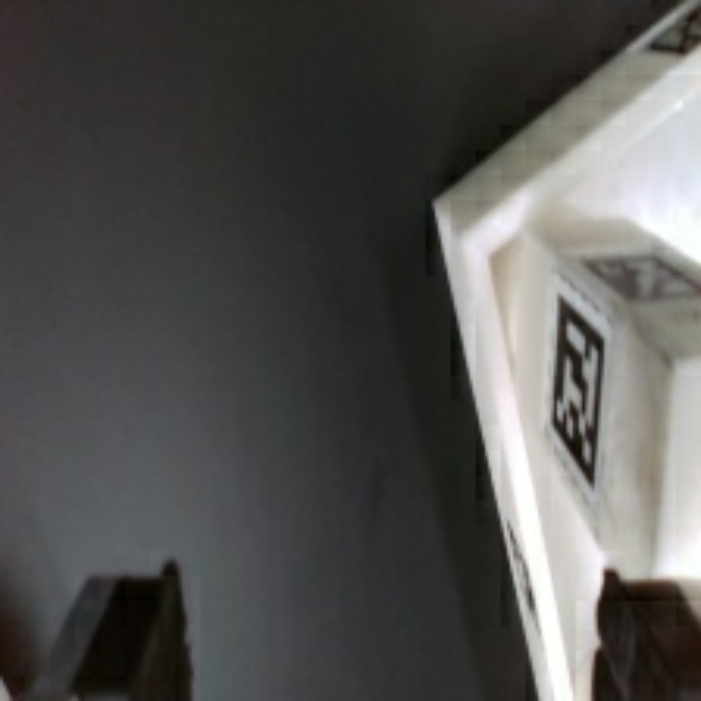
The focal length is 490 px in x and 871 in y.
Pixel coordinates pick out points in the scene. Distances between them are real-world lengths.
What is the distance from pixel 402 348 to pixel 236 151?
0.225ft

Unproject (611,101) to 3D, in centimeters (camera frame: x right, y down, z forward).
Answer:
(7.7, -4.1, 15.0)

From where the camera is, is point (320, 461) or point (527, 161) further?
point (320, 461)

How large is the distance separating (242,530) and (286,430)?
2.8cm

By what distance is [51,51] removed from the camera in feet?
0.489

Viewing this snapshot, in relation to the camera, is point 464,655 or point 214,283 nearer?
point 214,283

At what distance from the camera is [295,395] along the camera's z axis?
0.584 ft

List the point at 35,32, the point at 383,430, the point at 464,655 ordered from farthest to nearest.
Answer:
the point at 464,655 > the point at 383,430 > the point at 35,32

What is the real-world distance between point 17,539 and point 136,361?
0.195 ft

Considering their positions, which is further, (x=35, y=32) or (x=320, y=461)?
(x=320, y=461)

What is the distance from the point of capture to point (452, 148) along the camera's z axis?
0.545 ft

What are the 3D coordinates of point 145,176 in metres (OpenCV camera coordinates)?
(-0.067, -0.030, 0.159)

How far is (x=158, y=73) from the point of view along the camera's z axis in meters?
0.153

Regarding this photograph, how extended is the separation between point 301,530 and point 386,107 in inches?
3.66

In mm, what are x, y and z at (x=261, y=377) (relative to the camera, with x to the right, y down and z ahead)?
(-33, 6, 175)

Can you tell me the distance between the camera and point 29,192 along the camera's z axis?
156mm

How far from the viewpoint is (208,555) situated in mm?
187

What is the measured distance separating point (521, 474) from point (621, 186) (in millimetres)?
70

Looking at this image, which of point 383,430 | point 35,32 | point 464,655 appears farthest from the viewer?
point 464,655

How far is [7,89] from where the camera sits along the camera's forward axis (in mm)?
149

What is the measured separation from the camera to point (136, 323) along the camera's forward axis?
0.548ft

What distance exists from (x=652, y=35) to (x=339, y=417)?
127mm

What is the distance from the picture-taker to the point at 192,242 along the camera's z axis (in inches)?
6.45
